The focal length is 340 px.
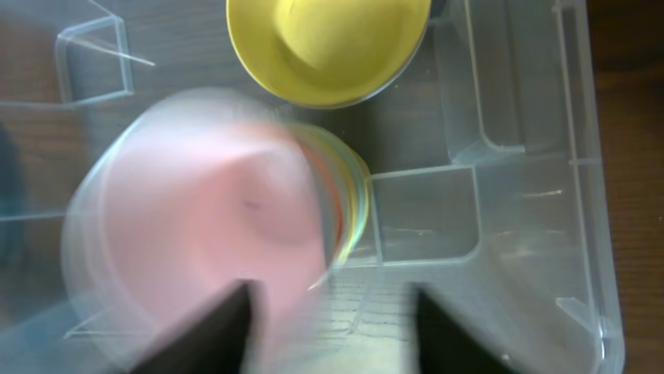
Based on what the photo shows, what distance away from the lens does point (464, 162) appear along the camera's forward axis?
242mm

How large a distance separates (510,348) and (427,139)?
0.535 feet

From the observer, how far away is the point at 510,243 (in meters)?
0.238

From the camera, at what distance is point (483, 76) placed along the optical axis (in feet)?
0.771

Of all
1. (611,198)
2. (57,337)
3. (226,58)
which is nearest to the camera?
(611,198)

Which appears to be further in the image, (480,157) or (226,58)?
(226,58)

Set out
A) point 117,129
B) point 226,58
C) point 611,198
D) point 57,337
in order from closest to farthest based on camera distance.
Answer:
point 611,198, point 226,58, point 117,129, point 57,337

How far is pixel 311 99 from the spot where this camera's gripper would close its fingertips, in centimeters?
13.8

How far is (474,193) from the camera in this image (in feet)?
0.792

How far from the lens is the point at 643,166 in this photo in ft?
0.709

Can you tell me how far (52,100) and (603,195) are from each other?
0.475m

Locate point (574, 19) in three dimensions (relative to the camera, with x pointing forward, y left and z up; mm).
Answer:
(220, -162, 110)

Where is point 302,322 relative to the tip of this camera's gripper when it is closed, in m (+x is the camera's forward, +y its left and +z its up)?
(0.184, 0.022, -0.079)

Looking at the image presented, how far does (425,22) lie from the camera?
17.9 cm

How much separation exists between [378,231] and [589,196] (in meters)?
0.145

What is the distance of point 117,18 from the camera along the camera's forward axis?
301mm

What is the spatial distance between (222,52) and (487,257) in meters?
0.262

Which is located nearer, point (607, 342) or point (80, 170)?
point (607, 342)

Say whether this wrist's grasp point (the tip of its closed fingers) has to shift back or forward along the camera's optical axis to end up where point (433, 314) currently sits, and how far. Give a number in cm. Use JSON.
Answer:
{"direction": "back", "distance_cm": 2.1}

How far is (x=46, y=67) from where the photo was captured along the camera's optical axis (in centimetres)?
32.6

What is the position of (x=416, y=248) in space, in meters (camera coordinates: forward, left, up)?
(0.254, -0.066, -0.048)

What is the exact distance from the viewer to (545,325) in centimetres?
23.6

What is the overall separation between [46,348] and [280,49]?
0.390 m

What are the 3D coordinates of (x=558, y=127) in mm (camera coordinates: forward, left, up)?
(226, -156, 39)

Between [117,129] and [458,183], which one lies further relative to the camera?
[117,129]

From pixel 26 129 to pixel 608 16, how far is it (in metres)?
0.504

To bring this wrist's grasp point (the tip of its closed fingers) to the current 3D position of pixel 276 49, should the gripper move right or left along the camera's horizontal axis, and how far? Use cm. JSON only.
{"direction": "left", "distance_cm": 3.6}
